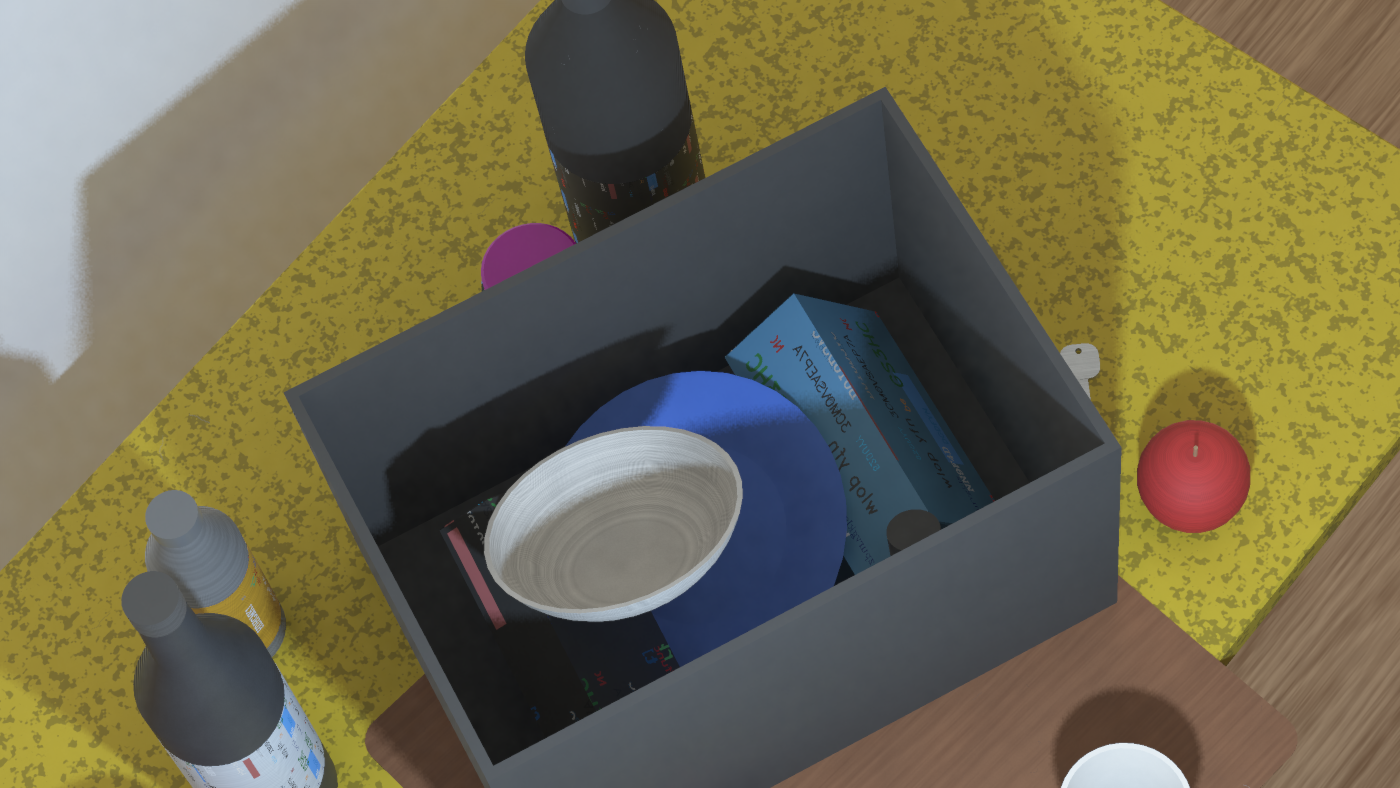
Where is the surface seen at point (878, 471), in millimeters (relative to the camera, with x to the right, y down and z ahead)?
(102, 44, 1945)

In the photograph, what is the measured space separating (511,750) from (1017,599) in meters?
0.316

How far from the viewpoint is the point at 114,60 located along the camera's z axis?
2.064 meters

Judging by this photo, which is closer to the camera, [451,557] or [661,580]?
[661,580]

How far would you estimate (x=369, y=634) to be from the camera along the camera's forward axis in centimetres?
204.7

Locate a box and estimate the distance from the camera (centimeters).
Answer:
(863,417), 195.5 centimeters

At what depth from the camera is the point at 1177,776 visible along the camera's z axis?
1876 mm

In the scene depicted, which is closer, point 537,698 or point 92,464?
point 537,698

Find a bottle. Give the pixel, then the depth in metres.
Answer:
[218, 696], 1.809 metres

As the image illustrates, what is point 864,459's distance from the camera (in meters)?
1.952

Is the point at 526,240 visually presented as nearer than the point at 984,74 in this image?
Yes

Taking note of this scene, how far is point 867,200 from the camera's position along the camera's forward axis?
2.008m

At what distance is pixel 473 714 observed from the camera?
2.014 m

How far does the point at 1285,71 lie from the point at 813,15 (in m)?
1.082

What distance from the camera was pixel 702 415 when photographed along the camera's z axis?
200.2cm

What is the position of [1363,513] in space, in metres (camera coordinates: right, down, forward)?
(0.582, 0.105, 2.976)

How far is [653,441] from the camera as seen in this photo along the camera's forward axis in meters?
1.906

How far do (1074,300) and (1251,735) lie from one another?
0.988 ft

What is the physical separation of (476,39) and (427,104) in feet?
0.191
